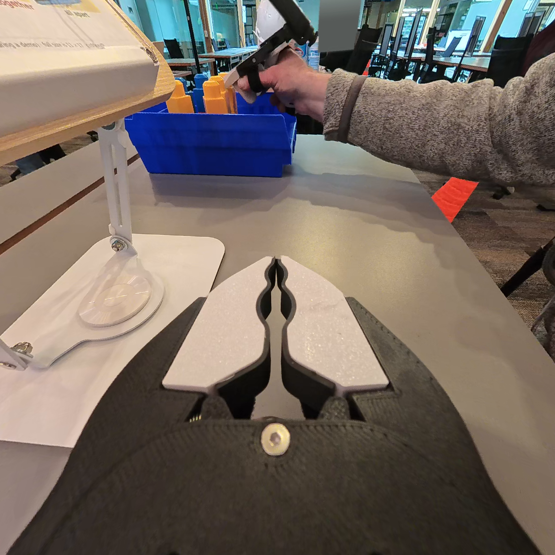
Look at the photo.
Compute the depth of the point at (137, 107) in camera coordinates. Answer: Around 6.8 inches.
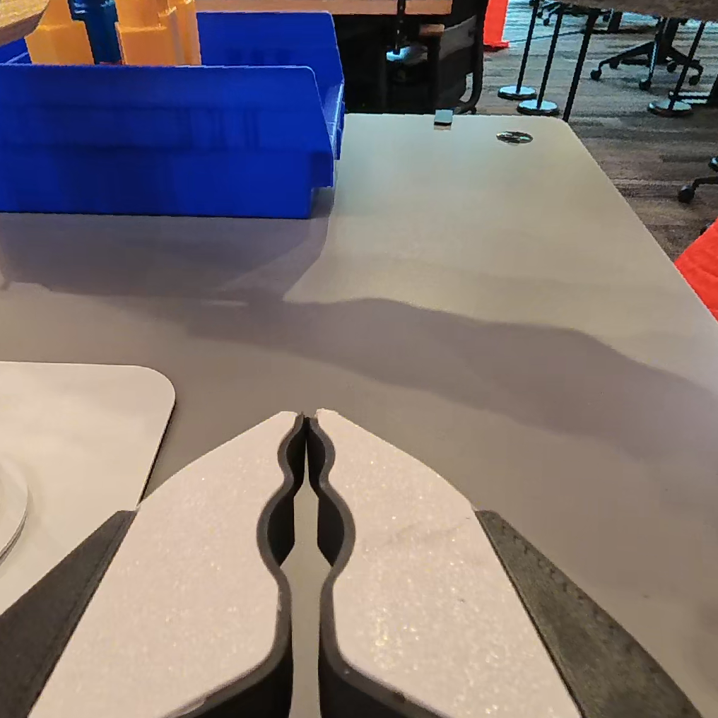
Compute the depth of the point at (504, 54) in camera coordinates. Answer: Around 186.6 inches.
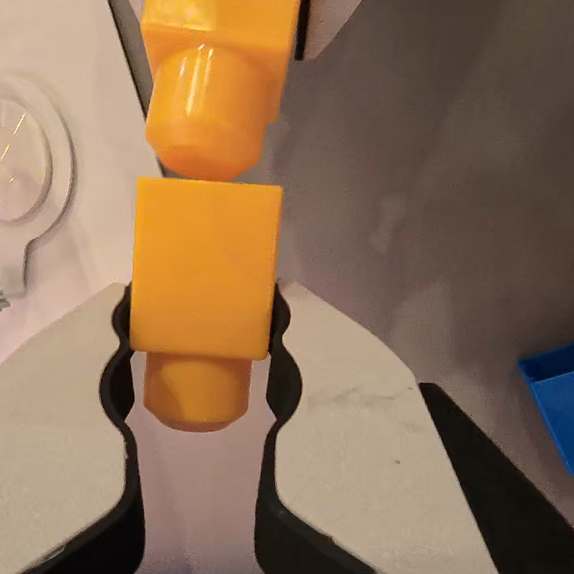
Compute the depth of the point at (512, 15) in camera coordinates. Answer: Around 8.4 inches.
